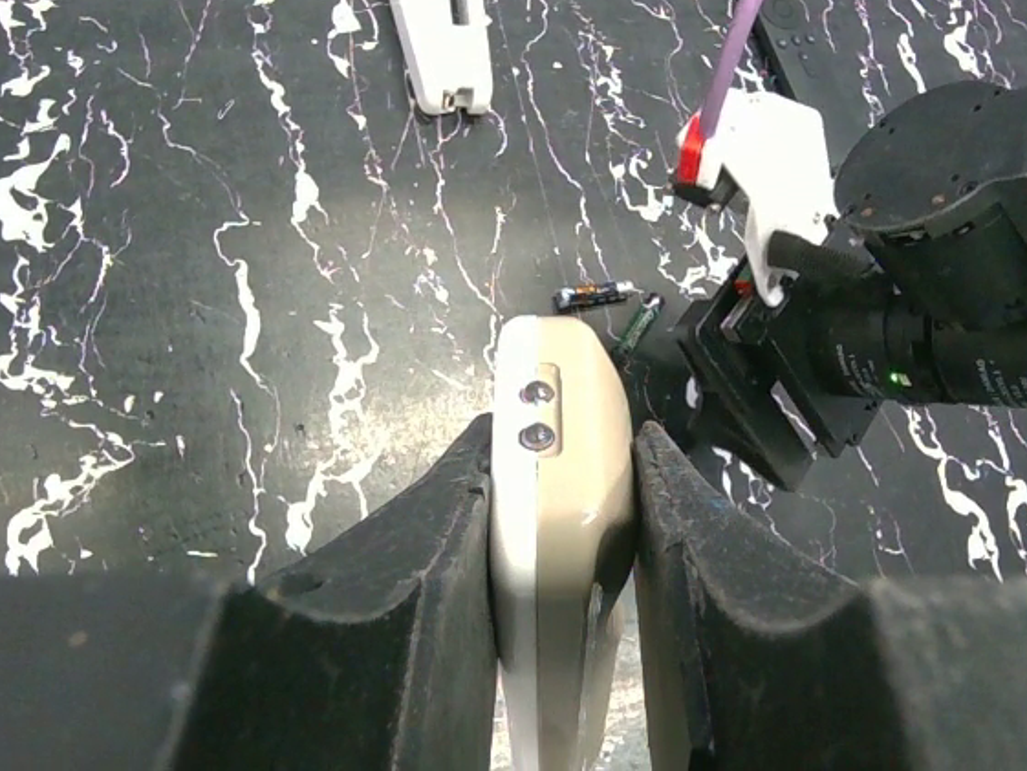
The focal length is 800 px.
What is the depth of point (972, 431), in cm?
49.1
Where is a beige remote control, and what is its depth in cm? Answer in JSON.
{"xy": [557, 390], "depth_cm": 11.8}
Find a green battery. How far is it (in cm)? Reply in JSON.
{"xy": [637, 325], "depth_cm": 42.8}
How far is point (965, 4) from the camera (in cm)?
60.2
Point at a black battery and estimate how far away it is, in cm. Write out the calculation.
Location: (594, 295)
Edges: (553, 302), (636, 288)
Span in pixels = sqrt((636 - 553)^2 + (302 - 288)^2) = 84 px
Actual span: about 4.7 cm
Depth = focal length * actual span / span in pixels = 800 * 4.7 / 84 = 44.8 cm
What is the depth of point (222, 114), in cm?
39.7
